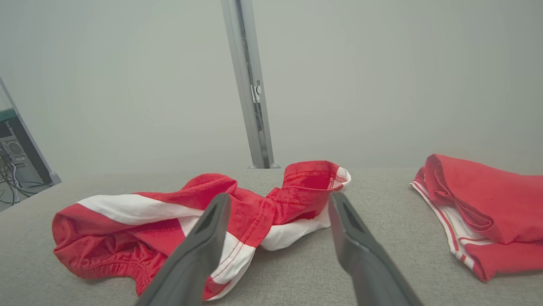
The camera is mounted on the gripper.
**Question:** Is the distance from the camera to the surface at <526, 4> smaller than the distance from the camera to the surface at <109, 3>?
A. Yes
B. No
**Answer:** A. Yes

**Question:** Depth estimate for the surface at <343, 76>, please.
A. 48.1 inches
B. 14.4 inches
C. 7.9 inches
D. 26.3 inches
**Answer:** D. 26.3 inches

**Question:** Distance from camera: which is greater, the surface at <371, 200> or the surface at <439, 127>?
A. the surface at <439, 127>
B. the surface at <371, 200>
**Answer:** A. the surface at <439, 127>

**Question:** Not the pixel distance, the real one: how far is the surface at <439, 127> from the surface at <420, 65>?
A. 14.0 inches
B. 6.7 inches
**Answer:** B. 6.7 inches

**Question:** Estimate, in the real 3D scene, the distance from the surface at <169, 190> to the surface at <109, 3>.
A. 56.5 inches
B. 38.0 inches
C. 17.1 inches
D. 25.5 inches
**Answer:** D. 25.5 inches

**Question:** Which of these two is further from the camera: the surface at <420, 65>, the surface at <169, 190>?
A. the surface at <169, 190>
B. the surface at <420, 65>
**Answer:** B. the surface at <420, 65>

